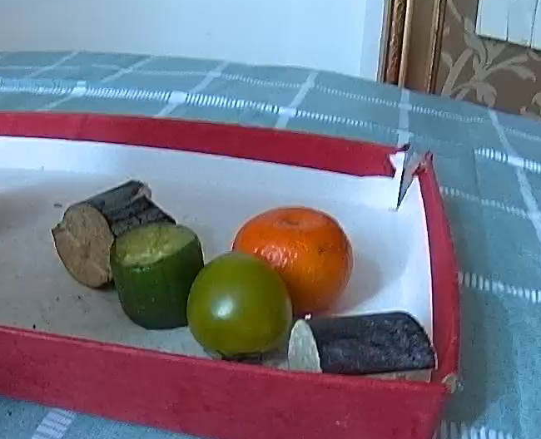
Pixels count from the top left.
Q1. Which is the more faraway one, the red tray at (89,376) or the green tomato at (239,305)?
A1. the green tomato

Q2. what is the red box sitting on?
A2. a checked tablecloth

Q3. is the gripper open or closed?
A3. can't tell, no gripper in view

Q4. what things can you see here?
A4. wood piece, cut green vegetable, green tomato, orange fruit, dark cut piece, red box, tablecloth

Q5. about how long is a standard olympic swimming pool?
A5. an olympic swimming pool is 50 meters long.

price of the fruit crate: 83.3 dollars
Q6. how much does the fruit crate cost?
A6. the fruit crate costs 83.3 dollars.

